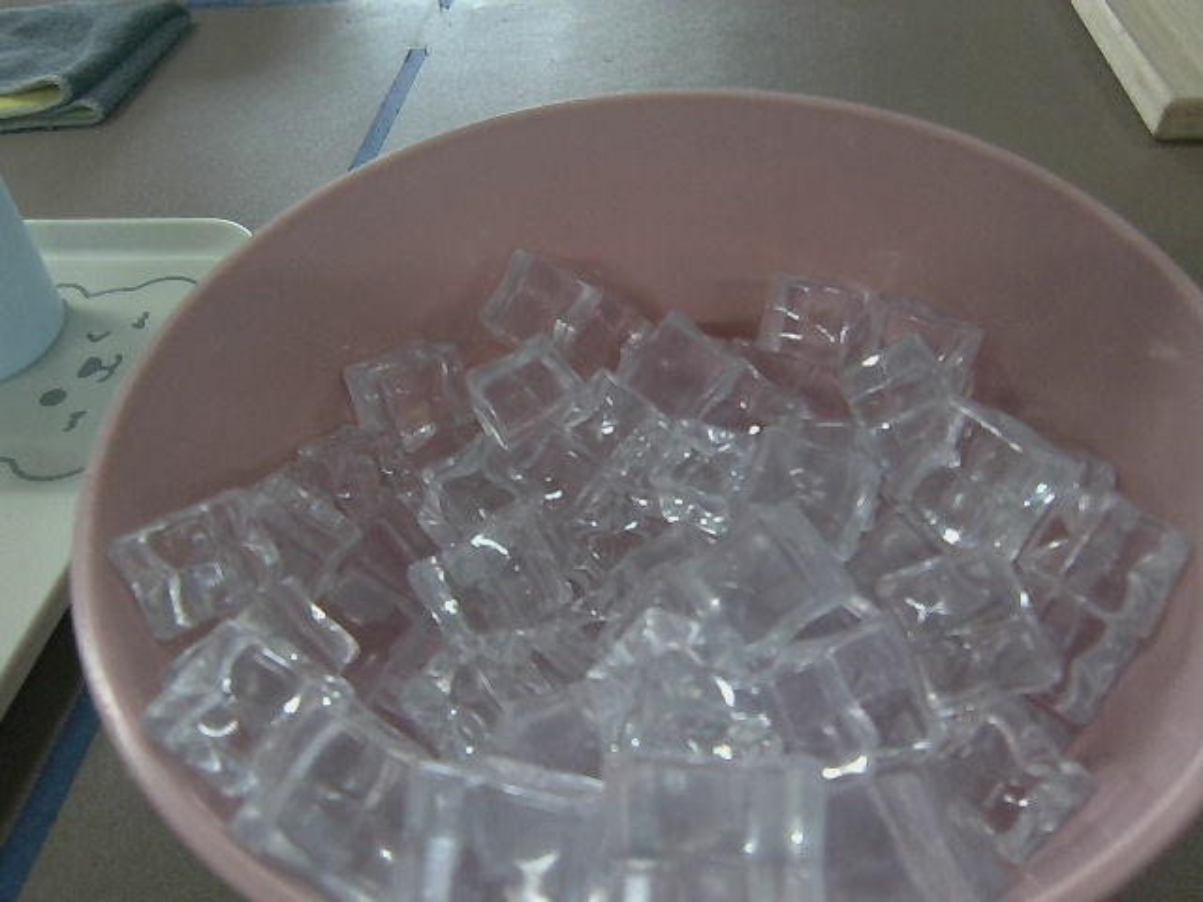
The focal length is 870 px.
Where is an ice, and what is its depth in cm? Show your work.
Position in the image: (202, 553)
Edge pixels: (174, 514), (223, 613)
Size in the image = sqrt((223 - 174)^2 + (613 - 514)^2) = 110 px
Real size: about 2.1 cm
Depth = focal length * real size / size in the image = 870 * 2.1 / 110 = 16.6 cm
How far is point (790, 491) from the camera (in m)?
0.189
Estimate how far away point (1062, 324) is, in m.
0.188
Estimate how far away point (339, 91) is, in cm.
44.9
